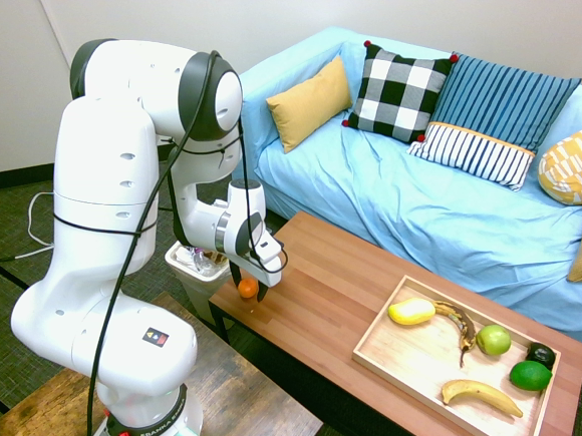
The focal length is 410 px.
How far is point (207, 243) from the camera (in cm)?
85.6
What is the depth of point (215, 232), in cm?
84.4
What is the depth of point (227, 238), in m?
0.842
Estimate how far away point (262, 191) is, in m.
0.910
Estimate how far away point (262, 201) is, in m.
0.917
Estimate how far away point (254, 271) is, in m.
1.025
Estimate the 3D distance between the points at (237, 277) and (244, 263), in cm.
9.7
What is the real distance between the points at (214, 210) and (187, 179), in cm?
15.4
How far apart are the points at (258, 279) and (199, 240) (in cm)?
24.0
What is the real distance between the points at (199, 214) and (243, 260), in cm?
22.2
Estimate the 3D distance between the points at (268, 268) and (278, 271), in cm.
3.8
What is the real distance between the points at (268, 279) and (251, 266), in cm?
5.9
